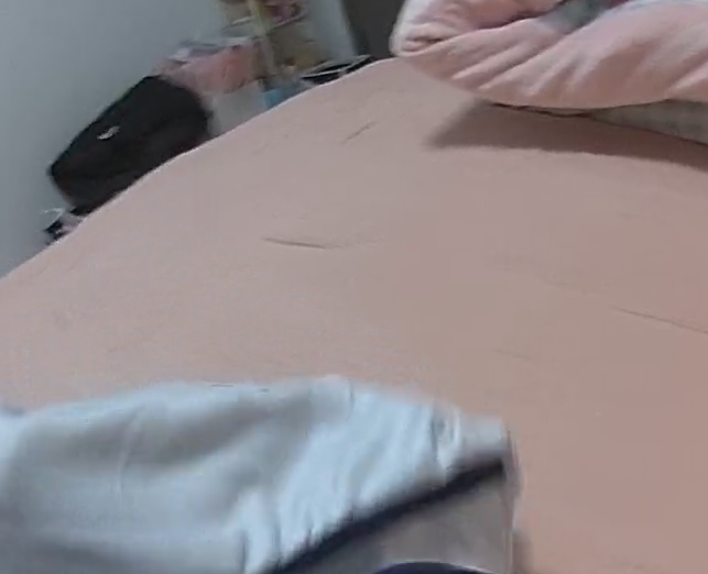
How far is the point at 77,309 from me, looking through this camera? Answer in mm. 707 mm
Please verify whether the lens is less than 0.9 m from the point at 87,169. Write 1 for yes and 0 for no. 0
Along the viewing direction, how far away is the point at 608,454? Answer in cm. 35.4 cm
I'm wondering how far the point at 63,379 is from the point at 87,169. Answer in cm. 156.7 cm
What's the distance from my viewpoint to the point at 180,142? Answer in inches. 81.1 in
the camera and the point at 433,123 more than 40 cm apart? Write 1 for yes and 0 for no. 1
